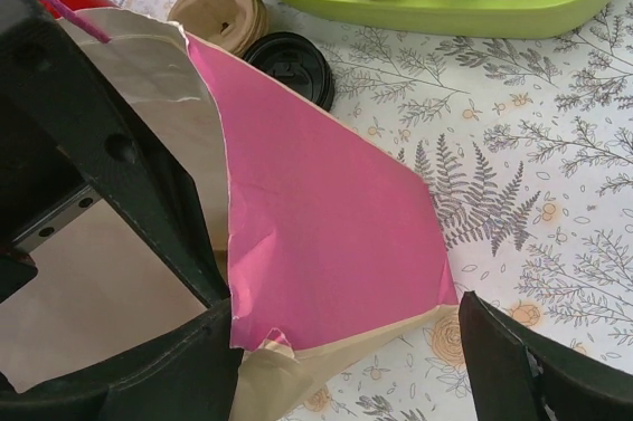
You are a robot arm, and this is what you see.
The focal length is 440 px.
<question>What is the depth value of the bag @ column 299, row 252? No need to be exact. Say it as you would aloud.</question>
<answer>Six inches.</answer>
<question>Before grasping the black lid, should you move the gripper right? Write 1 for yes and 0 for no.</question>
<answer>0</answer>
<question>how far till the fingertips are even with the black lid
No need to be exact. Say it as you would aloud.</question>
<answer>Thirteen inches.</answer>
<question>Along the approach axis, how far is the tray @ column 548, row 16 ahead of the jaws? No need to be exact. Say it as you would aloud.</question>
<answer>Nine inches.</answer>
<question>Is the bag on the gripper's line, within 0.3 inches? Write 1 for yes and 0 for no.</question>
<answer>0</answer>
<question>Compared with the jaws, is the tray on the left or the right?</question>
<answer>Right.</answer>
